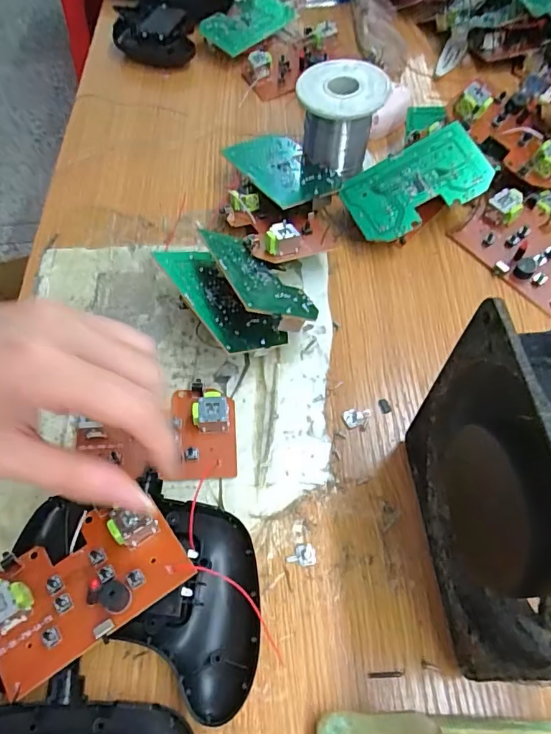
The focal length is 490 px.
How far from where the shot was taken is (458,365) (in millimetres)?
218

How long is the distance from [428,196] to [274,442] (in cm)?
19.8

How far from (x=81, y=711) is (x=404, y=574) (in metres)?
0.161

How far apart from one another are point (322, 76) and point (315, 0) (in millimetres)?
254

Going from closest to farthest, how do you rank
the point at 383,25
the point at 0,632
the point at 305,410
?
the point at 0,632 < the point at 305,410 < the point at 383,25

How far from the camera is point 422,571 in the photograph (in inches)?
9.59

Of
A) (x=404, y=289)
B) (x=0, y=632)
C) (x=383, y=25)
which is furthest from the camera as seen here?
(x=383, y=25)

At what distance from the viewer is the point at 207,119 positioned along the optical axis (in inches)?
17.09

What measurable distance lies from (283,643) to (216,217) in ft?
0.916

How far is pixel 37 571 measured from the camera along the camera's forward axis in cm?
21.1

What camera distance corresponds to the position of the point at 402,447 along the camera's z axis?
0.277 metres

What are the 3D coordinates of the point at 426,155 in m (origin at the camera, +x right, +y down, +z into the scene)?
(0.096, -0.136, 0.351)

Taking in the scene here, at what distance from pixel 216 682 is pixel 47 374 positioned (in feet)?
0.504

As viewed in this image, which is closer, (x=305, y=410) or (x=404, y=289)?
(x=305, y=410)

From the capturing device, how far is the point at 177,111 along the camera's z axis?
1.422 feet

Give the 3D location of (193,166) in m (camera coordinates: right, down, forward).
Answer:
(-0.070, -0.156, 0.402)

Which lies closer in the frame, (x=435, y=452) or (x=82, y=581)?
(x=82, y=581)

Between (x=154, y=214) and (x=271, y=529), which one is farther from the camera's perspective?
(x=154, y=214)

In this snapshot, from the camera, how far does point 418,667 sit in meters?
0.218

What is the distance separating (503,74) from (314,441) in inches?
15.80

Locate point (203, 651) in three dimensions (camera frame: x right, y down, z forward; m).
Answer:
(-0.034, 0.132, 0.211)

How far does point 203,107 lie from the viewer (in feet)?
1.463

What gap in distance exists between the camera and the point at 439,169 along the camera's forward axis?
0.350m
